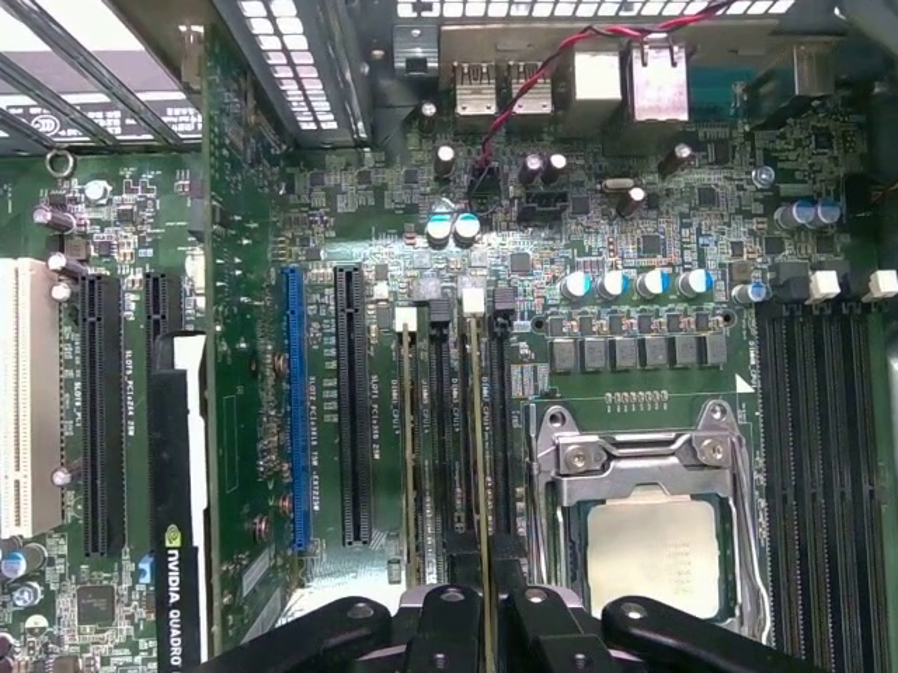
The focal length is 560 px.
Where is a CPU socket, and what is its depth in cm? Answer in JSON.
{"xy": [653, 532], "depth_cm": 18.2}
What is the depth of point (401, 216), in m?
0.190
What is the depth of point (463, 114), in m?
0.176
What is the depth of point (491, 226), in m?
0.191
